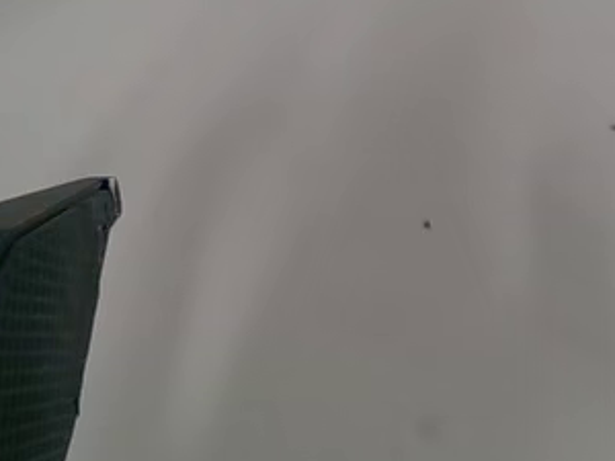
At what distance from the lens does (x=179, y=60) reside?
0.674 feet

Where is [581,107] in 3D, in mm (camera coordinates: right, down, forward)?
(70, -31, 200)

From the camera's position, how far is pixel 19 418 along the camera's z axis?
0.076m

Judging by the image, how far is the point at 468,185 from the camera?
7.28 inches

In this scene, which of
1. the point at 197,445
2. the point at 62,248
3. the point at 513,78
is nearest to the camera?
the point at 62,248

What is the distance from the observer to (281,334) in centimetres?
16.3

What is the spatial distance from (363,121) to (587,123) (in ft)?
0.184

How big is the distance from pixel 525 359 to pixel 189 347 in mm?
65

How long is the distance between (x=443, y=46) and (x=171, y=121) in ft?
0.247

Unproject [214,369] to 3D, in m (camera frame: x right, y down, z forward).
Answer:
(-0.017, 0.026, 0.158)

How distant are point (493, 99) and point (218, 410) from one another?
10.4 cm

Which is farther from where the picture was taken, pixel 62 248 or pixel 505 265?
pixel 505 265

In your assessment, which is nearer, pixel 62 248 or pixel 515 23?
pixel 62 248

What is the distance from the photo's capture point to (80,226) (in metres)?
0.094

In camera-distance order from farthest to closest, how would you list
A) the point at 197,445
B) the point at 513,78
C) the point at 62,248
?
the point at 513,78 → the point at 197,445 → the point at 62,248

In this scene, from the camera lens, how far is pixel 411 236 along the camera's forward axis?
0.177 metres

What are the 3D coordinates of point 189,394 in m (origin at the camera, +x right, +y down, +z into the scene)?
(-0.021, 0.030, 0.155)

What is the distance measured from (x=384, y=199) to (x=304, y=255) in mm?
23

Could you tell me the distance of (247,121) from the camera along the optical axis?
0.194 metres

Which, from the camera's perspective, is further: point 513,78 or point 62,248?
point 513,78

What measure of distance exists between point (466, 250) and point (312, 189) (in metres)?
0.037

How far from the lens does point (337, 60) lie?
20.7 centimetres

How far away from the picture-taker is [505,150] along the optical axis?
0.628 feet
